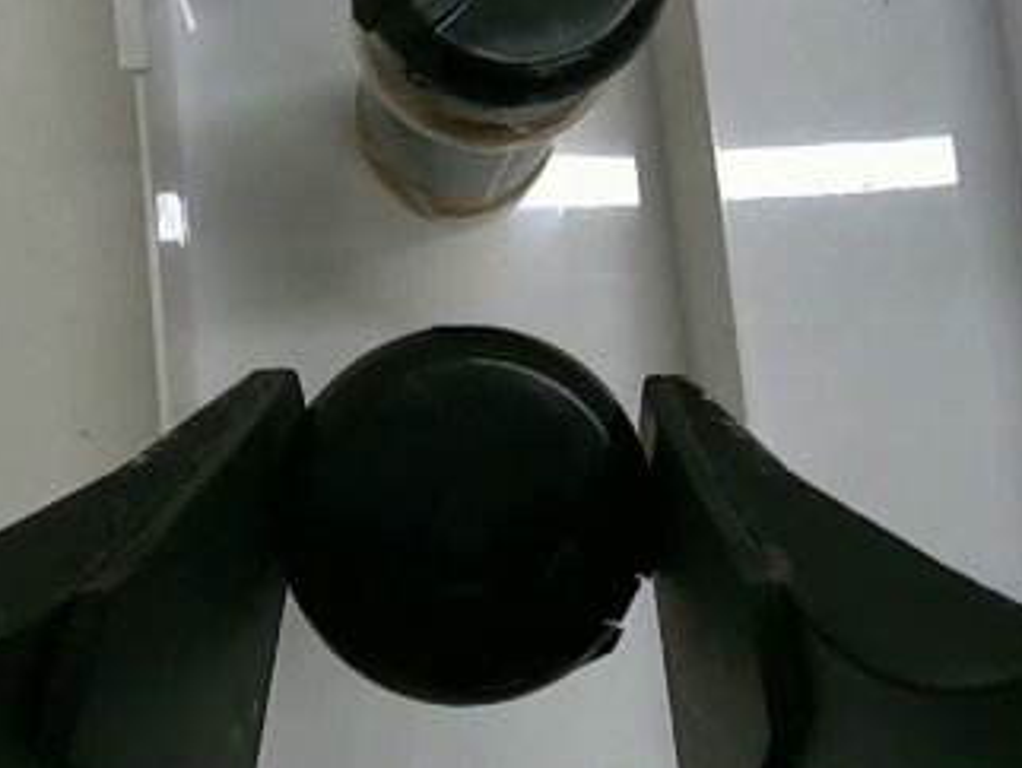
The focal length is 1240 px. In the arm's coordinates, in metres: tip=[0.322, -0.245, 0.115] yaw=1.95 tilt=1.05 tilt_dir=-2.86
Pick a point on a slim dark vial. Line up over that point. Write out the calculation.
Slim dark vial: at (474, 515)
Going straight down, the gripper lands at: (470, 403)
Offset right in the picture ~ -0.002 m
Offset up in the picture ~ -0.013 m
Picture right, in the arm's axes = (cos(yaw), sin(yaw)) = (cos(1.95), sin(1.95)) = (-0.370, 0.929)
Picture up, in the arm's axes = (-sin(yaw), cos(yaw)) = (-0.929, -0.370)
Move = offset right * picture right + offset up * picture up = -0.002 * (-0.370, 0.929) + (-0.013) * (-0.929, -0.370) = (0.013, 0.003) m
New position = tip + move = (0.322, -0.245) + (0.013, 0.003) = (0.335, -0.242) m
Distance to move = sqrt(0.013**2 + 0.003**2) = 0.013 m
Lined up before the move (within 0.02 m)? 0.013 < 0.02, so yes
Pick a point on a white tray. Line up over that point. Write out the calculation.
White tray: at (883, 284)
Going straight down, the gripper lands at: (470, 403)
Offset right in the picture ~ 0.100 m
Offset up in the picture ~ 0.030 m
Picture right, in the arm's axes = (cos(yaw), sin(yaw)) = (cos(1.95), sin(1.95)) = (-0.370, 0.929)
Picture up, in the arm's axes = (-sin(yaw), cos(yaw)) = (-0.929, -0.370)
Move = offset right * picture right + offset up * picture up = 0.100 * (-0.370, 0.929) + 0.030 * (-0.929, -0.370) = (-0.065, 0.082) m
New position = tip + move = (0.322, -0.245) + (-0.065, 0.082) = (0.257, -0.163) m
Distance to move = sqrt((-0.065)**2 + 0.082**2) = 0.105 m
Lined up before the move (within 0.02 m)? 0.105 >= 0.02, so no
